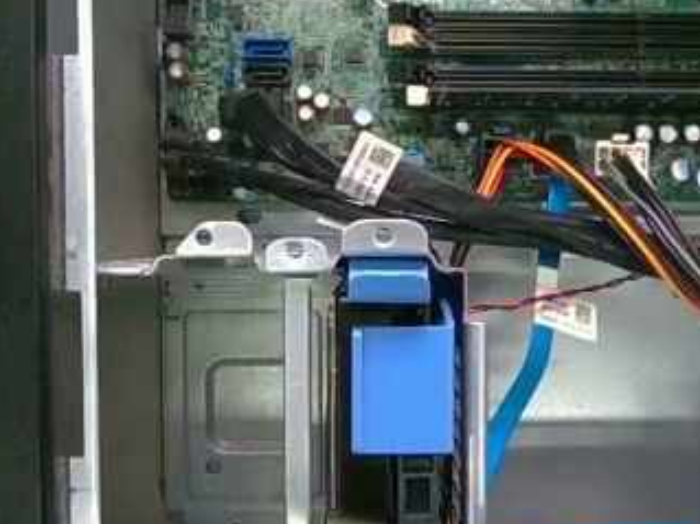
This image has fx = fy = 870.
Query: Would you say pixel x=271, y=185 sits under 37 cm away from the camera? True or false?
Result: True
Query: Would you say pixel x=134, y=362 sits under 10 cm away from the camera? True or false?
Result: False
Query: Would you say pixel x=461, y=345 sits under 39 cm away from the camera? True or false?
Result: True
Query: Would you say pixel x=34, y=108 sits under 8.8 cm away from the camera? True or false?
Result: False
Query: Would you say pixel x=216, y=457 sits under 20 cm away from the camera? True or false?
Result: False
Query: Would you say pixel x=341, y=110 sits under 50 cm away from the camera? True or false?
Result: True
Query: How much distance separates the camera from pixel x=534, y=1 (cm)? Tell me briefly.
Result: The depth is 32 cm.
